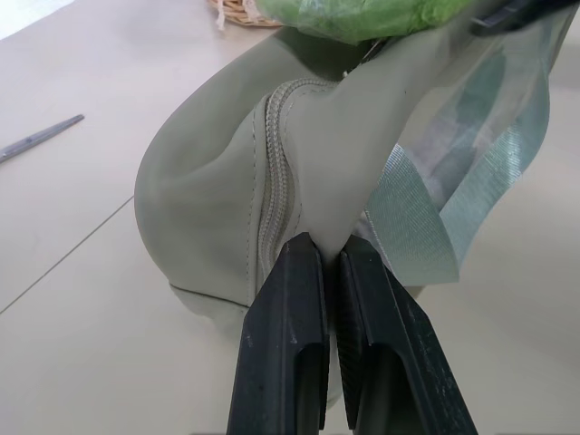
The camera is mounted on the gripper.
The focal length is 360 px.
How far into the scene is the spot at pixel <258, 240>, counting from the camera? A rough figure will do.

about 11 cm

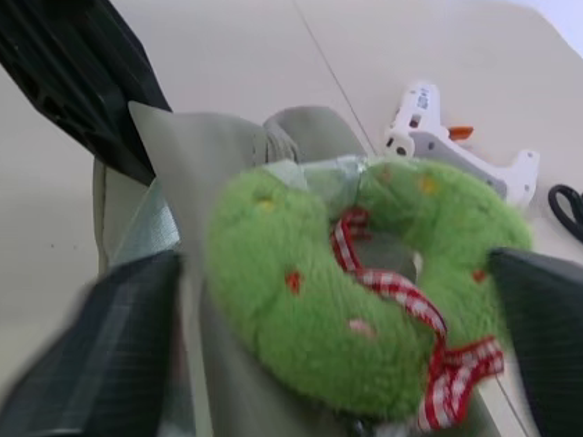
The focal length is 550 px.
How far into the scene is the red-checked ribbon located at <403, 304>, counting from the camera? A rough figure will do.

about 11 cm

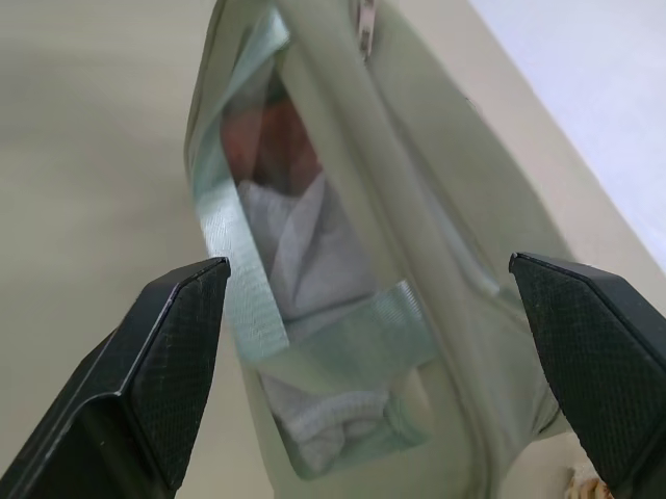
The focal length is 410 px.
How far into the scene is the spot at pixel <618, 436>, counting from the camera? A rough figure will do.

about 7 cm

